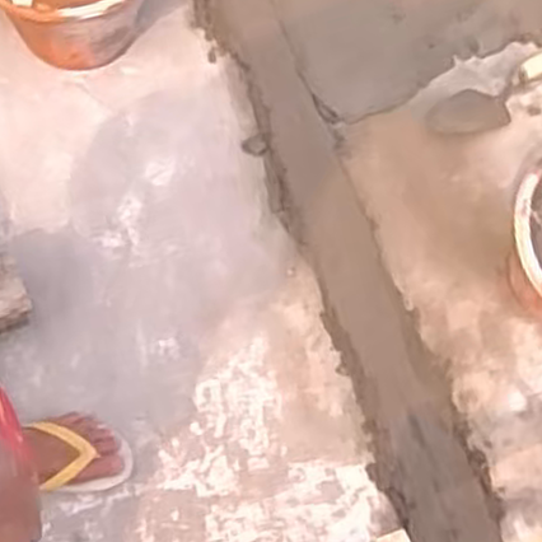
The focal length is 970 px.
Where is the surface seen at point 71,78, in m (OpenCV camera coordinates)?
(-0.325, -0.314, 1.563)

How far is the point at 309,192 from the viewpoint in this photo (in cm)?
150.8

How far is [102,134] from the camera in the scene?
152.9 cm

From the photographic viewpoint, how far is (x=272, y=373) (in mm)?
1386

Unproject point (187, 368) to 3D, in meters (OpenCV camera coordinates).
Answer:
(-0.121, 0.141, 1.391)

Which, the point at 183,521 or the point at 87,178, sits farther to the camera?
the point at 87,178

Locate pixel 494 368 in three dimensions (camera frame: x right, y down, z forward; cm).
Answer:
(31.0, 13.8, 139.4)

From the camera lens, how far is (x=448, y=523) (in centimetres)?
125.7

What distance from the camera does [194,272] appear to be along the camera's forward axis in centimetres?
145.2

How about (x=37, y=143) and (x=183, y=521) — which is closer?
(x=183, y=521)

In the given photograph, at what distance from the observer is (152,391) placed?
137.8 centimetres

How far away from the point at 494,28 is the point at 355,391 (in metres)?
0.65

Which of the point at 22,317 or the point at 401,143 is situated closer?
the point at 22,317

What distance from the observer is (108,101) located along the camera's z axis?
1554mm

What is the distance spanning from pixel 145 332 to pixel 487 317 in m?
0.49

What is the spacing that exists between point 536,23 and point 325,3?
0.34 meters

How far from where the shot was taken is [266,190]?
150.6 centimetres

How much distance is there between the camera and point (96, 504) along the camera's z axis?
1309mm

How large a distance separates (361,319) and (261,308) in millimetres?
147

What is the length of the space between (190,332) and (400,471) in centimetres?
35.7

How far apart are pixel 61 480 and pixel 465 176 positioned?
75.6cm
